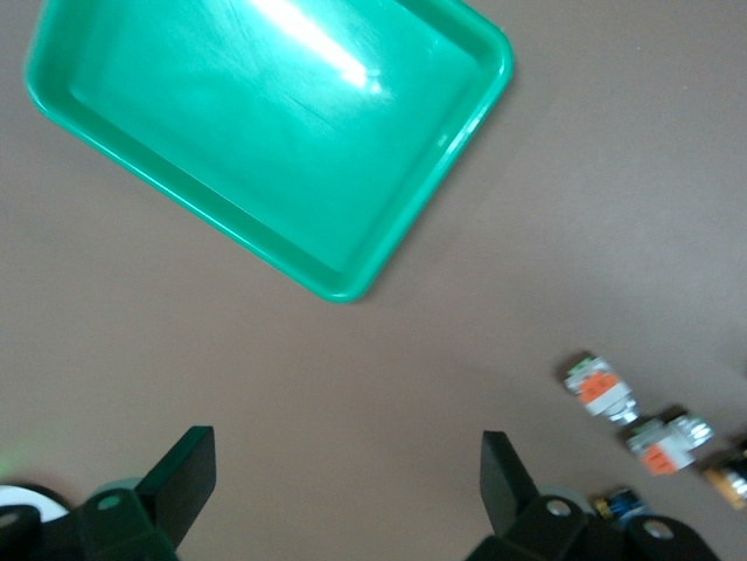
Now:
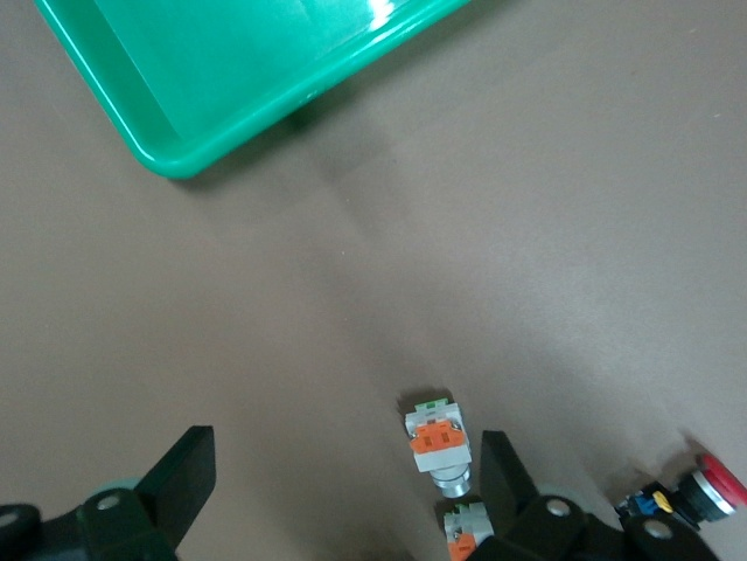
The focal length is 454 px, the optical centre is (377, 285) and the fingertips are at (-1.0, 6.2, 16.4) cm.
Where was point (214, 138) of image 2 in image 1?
[368, 265]
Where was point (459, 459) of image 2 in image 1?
[619, 394]
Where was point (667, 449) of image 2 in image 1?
out of view
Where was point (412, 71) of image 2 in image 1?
[467, 162]
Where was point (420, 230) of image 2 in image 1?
[517, 255]
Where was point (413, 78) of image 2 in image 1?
[469, 166]
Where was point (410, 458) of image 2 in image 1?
[582, 410]
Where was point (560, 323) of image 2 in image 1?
[645, 268]
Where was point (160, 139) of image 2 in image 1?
[332, 280]
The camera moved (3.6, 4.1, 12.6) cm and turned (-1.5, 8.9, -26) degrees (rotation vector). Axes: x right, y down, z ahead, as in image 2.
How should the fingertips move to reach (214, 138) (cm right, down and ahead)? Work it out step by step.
In image 1: (368, 265)
Lens distortion: small
With the camera's turn undone = (368, 265) rotated by (1.5, -8.9, 26) degrees = (312, 235)
Shift in x = 312 - 214 = 98 px
Pixels from centre = 312 - 377 = -65 px
Depth = (focal length · move right - pixels from centre · move ahead) / shift = (454 · 3.6 - (-65) · 12.6) / 98 = (1634.4 - (-819)) / 98 = 2453.4 / 98 = 25.0 cm
Right of the camera = (x - centre x) · depth / focal length = (214 - 377) · 25.0 / 454 = -9.0 cm
Down from the camera = (y - centre y) · depth / focal length = (138 - 285) · 25.0 / 454 = -8.1 cm
From the fingertips = (right, down, depth) - fingertips = (-9.0, -8.1, 25.0) - (-1.0, 6.2, 16.4) = (-8.0, -14.3, 8.6) cm
Would closing now pinch that exact spot? no
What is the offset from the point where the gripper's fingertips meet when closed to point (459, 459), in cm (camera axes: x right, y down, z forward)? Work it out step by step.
In image 1: (619, 394)
Lens distortion: small, but there's too little parallax to triangulate reliably
Depth ≈ 29.7 cm
Right of the camera = (x - centre x) · depth / focal length = (459 - 377) · 29.7 / 454 = 5.4 cm
Down from the camera = (y - centre y) · depth / focal length = (459 - 285) · 29.7 / 454 = 11.4 cm
From the fingertips = (right, down, depth) - fingertips = (5.4, 11.4, 29.7) - (-1.0, 6.2, 16.4) = (6.4, 5.2, 13.3) cm
Would closing now pinch that exact spot? no
